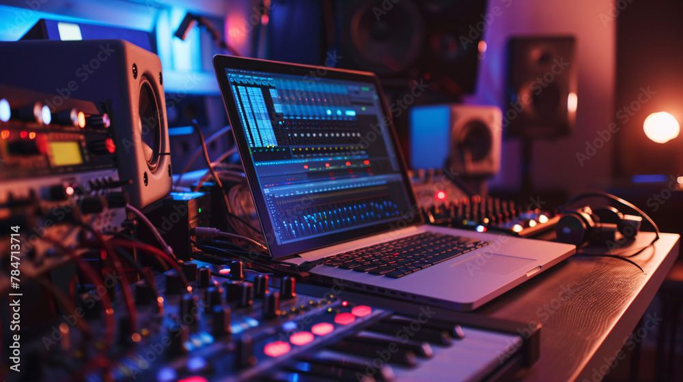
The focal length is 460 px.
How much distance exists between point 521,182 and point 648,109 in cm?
82

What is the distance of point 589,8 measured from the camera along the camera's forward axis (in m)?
2.85

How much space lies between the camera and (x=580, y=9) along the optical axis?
2869 mm

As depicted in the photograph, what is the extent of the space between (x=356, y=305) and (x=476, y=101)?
110 inches

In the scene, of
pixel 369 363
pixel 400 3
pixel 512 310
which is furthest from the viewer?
pixel 400 3

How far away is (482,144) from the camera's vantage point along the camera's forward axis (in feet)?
6.98

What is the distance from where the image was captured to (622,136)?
2816 millimetres

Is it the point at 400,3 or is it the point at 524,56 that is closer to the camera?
the point at 400,3

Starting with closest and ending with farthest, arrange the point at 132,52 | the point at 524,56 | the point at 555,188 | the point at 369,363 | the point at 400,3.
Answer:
1. the point at 369,363
2. the point at 132,52
3. the point at 400,3
4. the point at 524,56
5. the point at 555,188

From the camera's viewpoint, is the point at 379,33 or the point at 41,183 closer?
the point at 41,183

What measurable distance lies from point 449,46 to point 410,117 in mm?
381

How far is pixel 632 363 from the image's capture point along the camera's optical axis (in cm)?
148

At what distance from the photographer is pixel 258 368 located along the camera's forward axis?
0.37m

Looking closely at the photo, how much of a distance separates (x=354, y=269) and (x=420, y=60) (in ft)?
5.30

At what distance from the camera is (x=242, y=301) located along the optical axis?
0.50 meters

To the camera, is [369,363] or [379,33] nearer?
[369,363]

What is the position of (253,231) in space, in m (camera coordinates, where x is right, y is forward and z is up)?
(-0.17, 0.89, -0.08)

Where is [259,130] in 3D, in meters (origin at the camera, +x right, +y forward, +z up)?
(-0.14, 0.79, 0.10)

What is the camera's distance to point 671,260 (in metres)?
0.94

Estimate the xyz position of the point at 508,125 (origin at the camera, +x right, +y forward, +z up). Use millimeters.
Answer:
(906, 2502, 354)

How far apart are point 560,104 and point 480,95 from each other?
0.71 meters

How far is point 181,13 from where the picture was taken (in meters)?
1.44

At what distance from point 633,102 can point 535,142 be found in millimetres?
591
